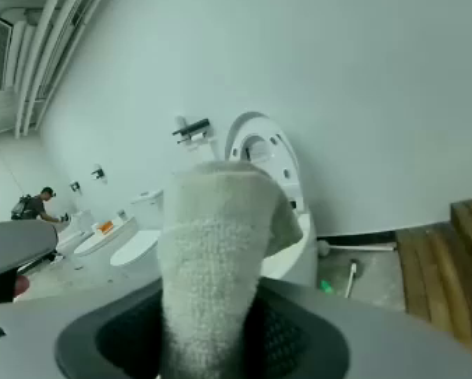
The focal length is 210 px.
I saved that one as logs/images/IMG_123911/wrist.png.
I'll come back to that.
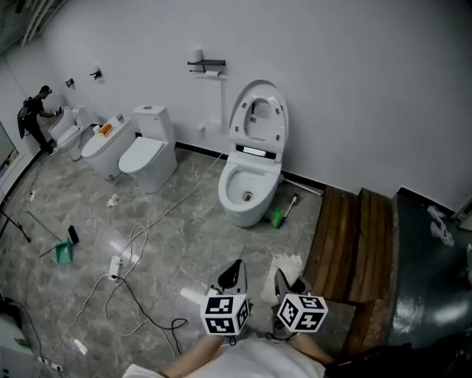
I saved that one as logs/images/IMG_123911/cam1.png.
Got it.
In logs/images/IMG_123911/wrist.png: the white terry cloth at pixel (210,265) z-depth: 0.073 m
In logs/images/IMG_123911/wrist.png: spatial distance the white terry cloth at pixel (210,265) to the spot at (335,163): 1.213 m
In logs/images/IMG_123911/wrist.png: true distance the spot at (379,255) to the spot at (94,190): 3.291 m
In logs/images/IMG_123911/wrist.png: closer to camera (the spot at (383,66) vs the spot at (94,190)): The spot at (383,66)
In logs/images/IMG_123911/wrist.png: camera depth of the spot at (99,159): 2.238 m
